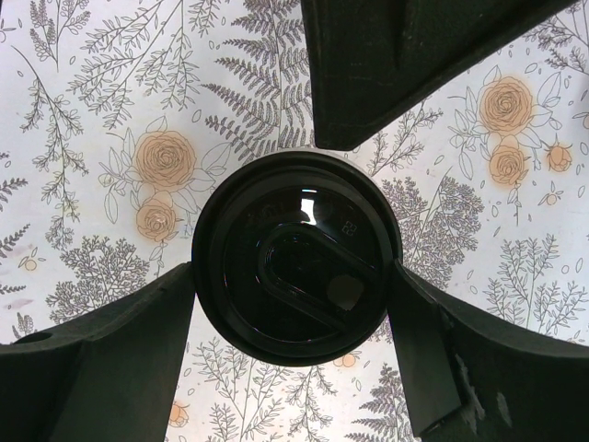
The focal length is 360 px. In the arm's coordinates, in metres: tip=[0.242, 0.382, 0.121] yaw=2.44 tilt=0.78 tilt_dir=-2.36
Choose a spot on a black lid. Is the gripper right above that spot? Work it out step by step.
Black lid: pixel (297, 239)
Going straight down, the gripper lands at: (291, 271)
Error right in the picture ≈ 0.001 m
Error up in the picture ≈ 0.014 m
Picture right, in the arm's axes = (cos(yaw), sin(yaw)) = (cos(2.44), sin(2.44)) = (-0.764, 0.645)
Picture up, in the arm's axes = (-sin(yaw), cos(yaw)) = (-0.645, -0.764)
Move = error right * picture right + error up * picture up = 0.001 * (-0.764, 0.645) + 0.014 * (-0.645, -0.764) = (-0.010, -0.010) m
Target = tip + move = (0.242, 0.382) + (-0.010, -0.010) = (0.232, 0.372) m
Length of the move = sqrt((-0.010)^2 + (-0.010)^2) = 0.014 m
Lined up (within 0.02 m)? 0.014 < 0.02, so yes
